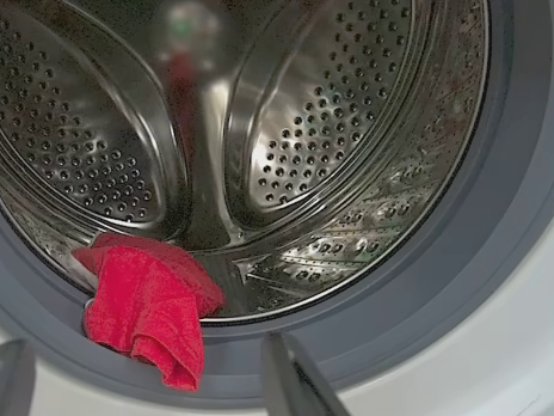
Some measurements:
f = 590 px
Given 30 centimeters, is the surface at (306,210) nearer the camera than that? no
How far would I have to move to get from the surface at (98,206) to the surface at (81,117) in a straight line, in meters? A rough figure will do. 0.10
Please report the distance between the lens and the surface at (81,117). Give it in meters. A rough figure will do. 0.59
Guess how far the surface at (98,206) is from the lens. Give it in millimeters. 624
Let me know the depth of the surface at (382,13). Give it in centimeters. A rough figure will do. 62
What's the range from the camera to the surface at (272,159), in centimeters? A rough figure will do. 65
